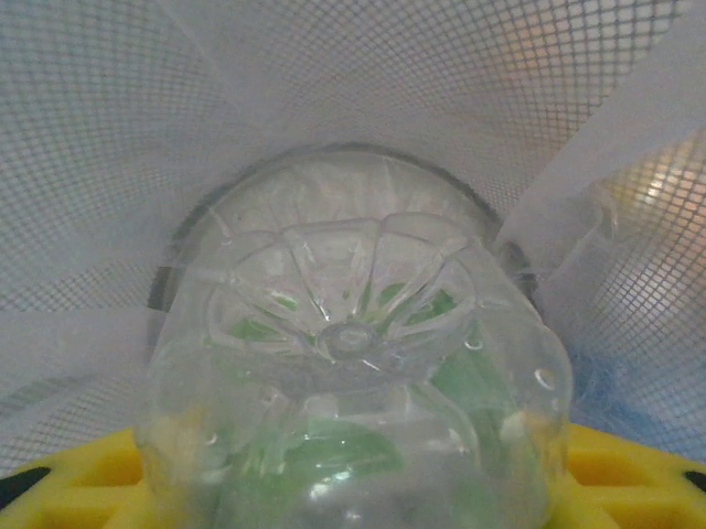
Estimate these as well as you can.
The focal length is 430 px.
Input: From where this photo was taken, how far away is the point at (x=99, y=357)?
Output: 0.188 m
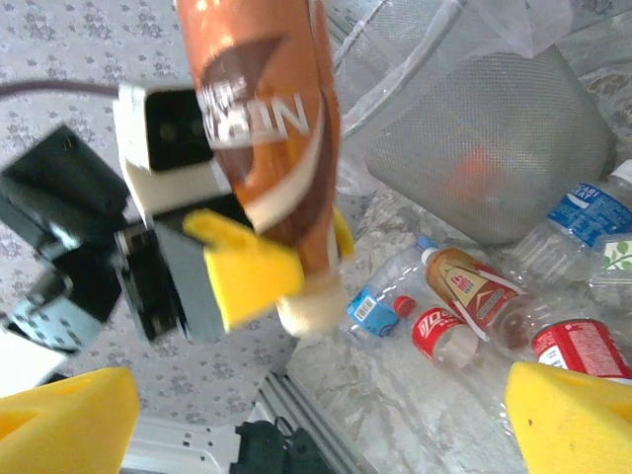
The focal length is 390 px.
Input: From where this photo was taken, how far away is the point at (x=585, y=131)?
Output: 0.398 m
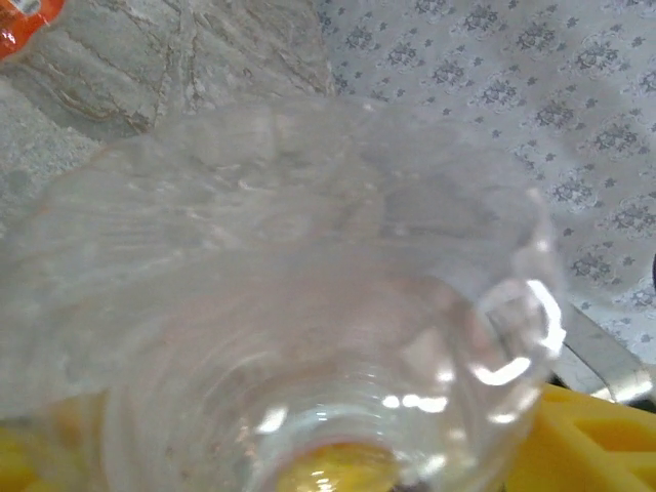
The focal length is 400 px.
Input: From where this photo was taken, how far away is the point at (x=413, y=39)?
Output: 0.660 m
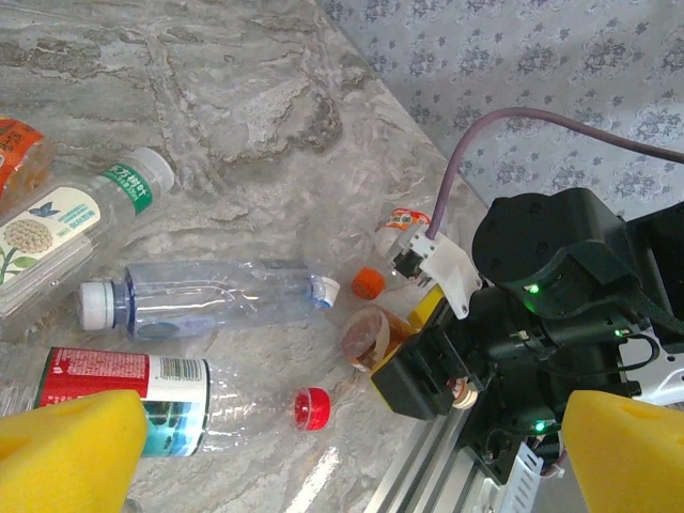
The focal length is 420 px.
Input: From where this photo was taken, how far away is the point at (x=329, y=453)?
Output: 0.358 m
